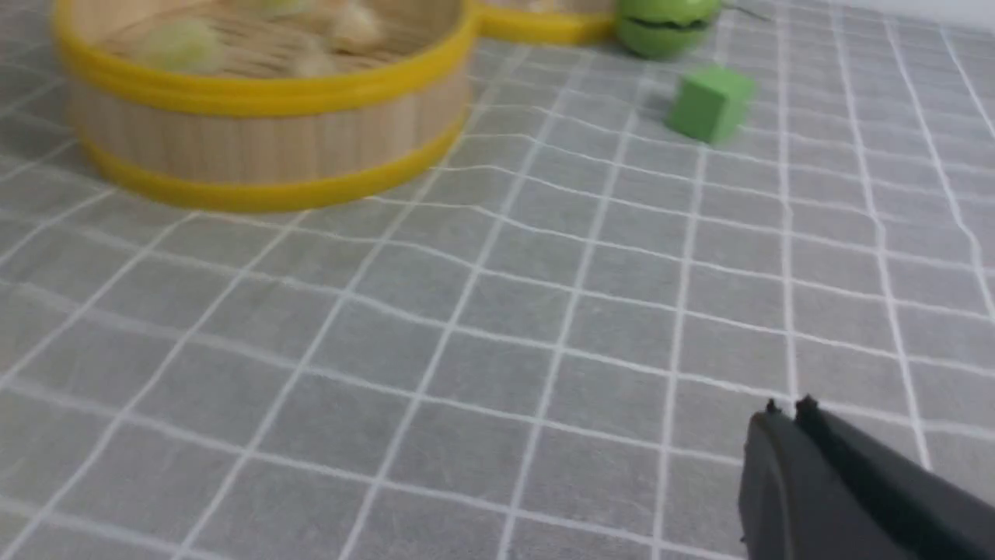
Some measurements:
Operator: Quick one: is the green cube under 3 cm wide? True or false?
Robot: false
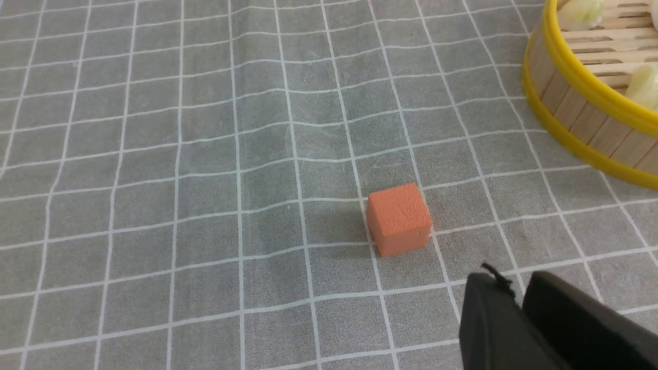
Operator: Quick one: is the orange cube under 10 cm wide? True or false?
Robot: true
